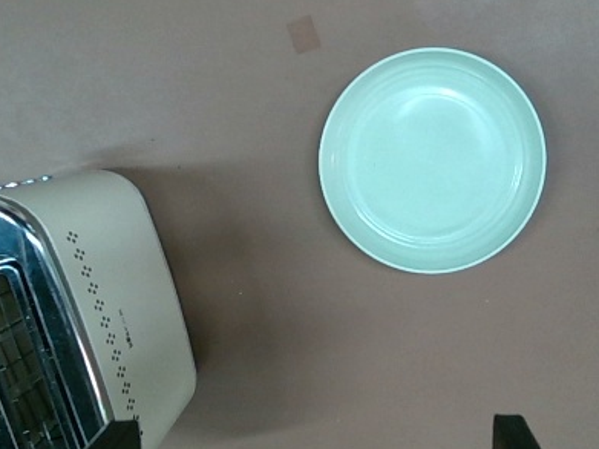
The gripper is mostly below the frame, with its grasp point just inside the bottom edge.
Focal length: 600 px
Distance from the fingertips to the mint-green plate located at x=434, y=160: 0.396 m.
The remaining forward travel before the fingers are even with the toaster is 0.227 m.
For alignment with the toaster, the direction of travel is left.
